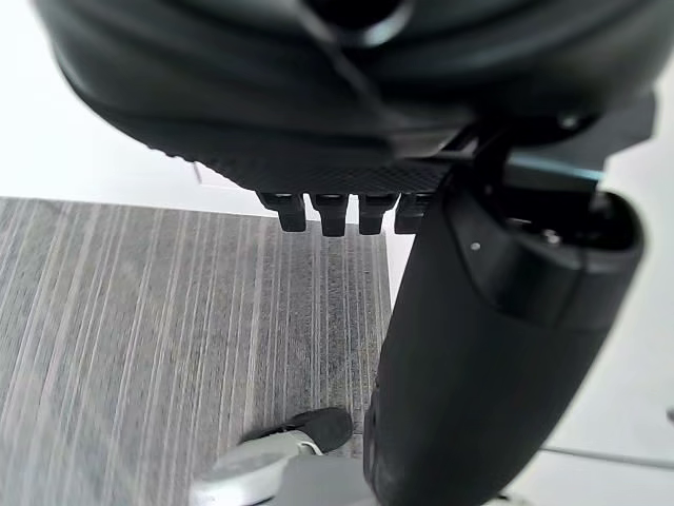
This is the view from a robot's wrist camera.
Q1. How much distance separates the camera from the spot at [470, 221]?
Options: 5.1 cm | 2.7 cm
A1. 5.1 cm

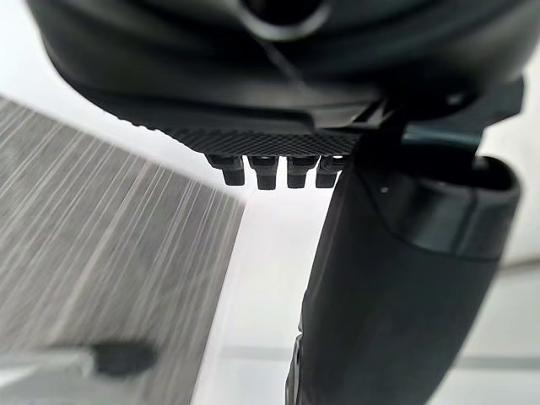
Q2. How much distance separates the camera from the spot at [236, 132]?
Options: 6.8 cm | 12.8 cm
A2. 6.8 cm

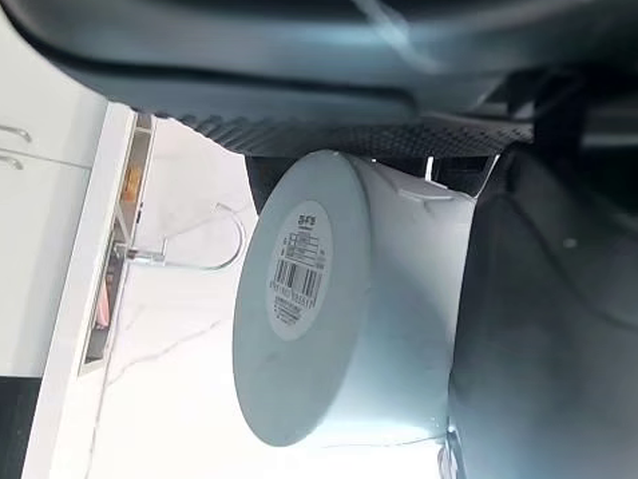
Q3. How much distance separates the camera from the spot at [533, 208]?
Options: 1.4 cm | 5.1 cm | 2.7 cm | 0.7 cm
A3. 5.1 cm

